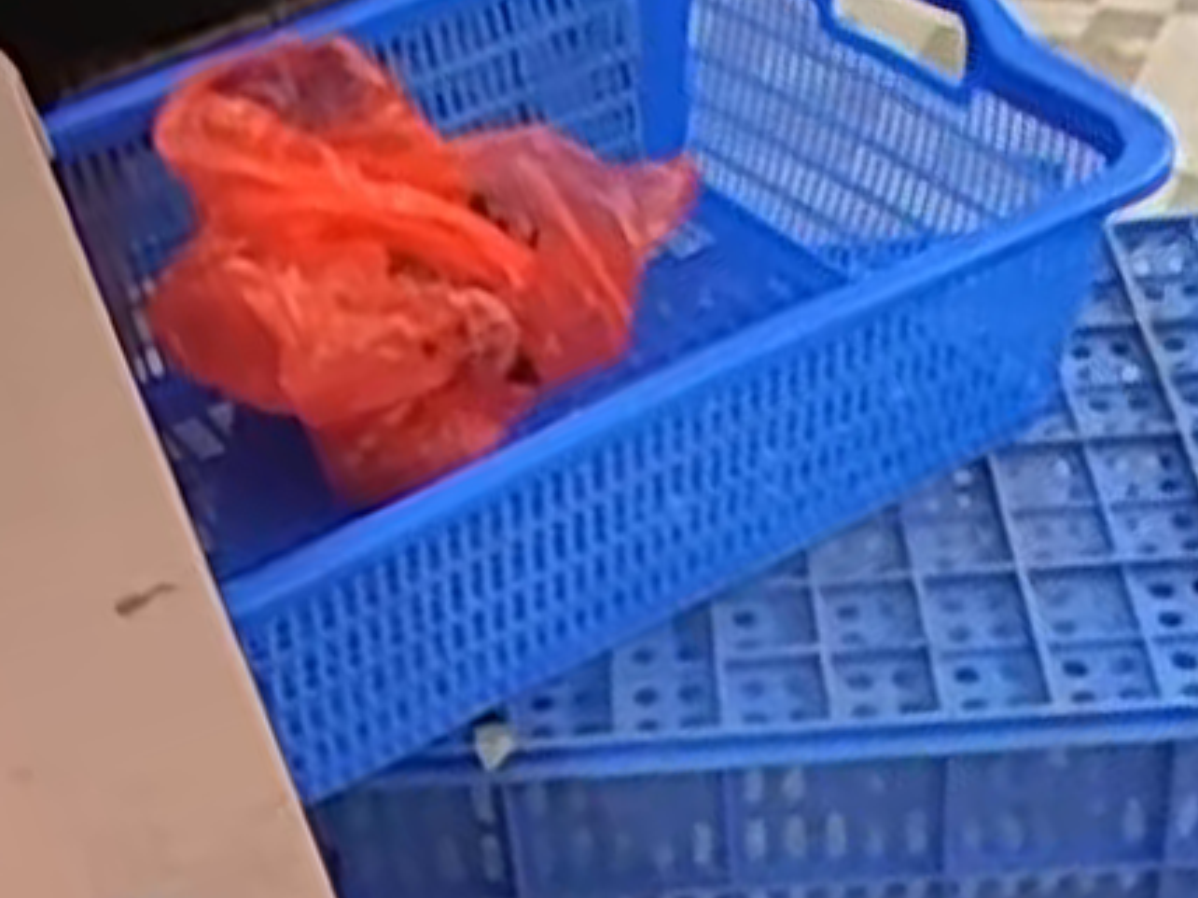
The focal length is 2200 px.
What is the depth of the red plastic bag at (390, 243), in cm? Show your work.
Endpoints: (153, 144), (637, 312)
Physical size ≈ 24.6 cm
Size in the image = √((637 − 153)² + (312 − 144)²) = 512 px
Depth = focal length × physical size / size in the image = 2200 × 24.6 / 512 = 105.7 cm
